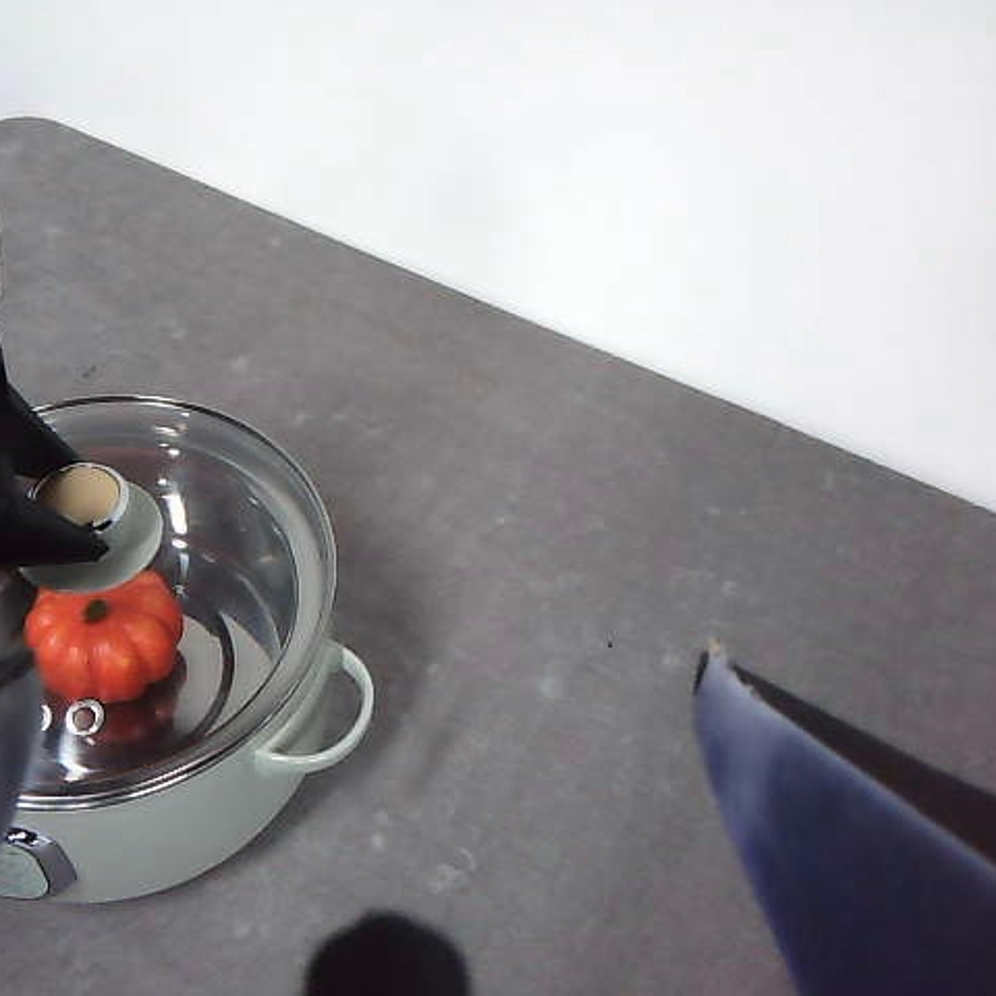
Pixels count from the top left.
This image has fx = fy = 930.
Forward distance along the tool axis, fingertips to the orange pumpkin seen at (108, 642) in m?
roughly 0.305 m
Is the pot seen at (191, 820) to the gripper's left or to its right?
left
What forward advance puts the fingertips level with the pot seen at (191, 820) in m?
roughly 0.234 m
How far is the orange pumpkin seen at (108, 642) displaced sideways from the gripper fingers in m?
0.133 m to the left
wrist camera vertical offset from the gripper axis to the pot seen at (191, 820)
(in m)
0.224 m down
